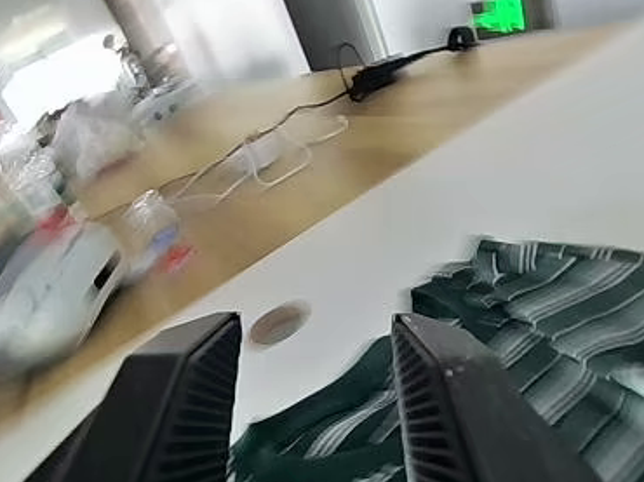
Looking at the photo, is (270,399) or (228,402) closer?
(228,402)

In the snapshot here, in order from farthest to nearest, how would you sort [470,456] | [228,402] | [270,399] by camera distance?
[270,399] → [228,402] → [470,456]

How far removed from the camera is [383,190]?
53.0 cm

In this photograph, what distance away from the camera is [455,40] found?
90.9 centimetres

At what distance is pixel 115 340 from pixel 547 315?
1.247 feet

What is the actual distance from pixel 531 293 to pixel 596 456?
11.3cm

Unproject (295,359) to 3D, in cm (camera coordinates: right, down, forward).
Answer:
(-1.8, 7.7, 33.6)

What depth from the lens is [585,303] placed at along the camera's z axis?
263 mm

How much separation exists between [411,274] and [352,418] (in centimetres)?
13.5

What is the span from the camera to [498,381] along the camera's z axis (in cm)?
6.8

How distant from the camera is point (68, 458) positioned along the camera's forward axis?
0.059 m

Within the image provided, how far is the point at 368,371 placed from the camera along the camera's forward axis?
28.9 centimetres

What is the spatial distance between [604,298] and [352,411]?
0.458 feet

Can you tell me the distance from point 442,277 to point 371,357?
77 millimetres

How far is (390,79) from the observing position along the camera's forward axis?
926 millimetres

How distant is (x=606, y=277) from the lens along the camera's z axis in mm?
272

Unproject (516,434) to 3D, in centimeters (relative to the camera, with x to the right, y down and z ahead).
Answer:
(2.3, 2.3, 6.0)

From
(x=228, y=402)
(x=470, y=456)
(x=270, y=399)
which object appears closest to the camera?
(x=470, y=456)

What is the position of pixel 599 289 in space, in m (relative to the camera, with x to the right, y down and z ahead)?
(0.143, 0.025, 0.268)

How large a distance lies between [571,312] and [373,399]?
11.0 centimetres

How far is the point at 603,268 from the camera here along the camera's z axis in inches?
10.93
